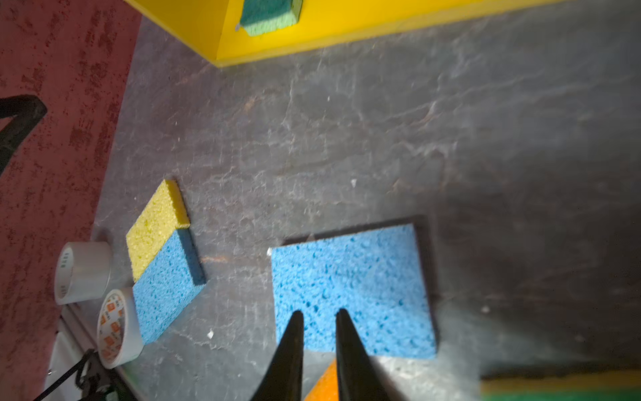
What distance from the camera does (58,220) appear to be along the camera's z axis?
45.7 cm

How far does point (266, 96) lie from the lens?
252 millimetres

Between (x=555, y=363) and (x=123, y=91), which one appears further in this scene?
(x=123, y=91)

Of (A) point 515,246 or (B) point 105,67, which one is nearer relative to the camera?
(A) point 515,246

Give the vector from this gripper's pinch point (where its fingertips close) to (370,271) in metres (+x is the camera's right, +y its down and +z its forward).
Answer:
(0.040, 0.000, 0.066)

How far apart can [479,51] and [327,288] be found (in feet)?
0.622

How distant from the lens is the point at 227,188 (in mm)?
264

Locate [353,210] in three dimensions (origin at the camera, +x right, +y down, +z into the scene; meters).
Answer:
(0.031, 0.012, 0.184)

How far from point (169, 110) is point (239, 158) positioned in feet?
0.644

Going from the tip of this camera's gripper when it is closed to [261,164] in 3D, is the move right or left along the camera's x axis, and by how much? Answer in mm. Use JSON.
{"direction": "left", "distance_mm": 57}

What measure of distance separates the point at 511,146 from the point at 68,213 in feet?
2.344

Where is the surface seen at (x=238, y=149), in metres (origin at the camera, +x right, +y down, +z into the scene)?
(-0.090, -0.049, 0.264)

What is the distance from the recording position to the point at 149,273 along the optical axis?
296 millimetres

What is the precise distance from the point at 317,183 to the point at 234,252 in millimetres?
120

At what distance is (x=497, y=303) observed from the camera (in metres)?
0.131

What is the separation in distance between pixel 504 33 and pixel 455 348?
0.190 m

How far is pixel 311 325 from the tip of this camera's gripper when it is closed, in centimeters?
9.4

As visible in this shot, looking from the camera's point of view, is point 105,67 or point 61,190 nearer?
point 61,190

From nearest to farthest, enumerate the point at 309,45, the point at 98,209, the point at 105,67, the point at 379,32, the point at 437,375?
the point at 437,375
the point at 379,32
the point at 309,45
the point at 98,209
the point at 105,67

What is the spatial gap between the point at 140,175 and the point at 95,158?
22.0cm

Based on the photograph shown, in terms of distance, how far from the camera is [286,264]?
19.3cm

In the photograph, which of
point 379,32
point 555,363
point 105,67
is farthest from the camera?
point 105,67

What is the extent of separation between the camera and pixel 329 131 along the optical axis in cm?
20.4

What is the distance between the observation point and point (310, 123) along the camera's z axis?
0.709 feet

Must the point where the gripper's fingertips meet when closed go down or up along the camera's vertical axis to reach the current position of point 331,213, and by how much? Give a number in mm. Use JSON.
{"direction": "up", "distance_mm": 36}

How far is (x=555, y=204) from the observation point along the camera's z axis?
0.407 feet

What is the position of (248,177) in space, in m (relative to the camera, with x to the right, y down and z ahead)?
(-0.073, -0.018, 0.249)
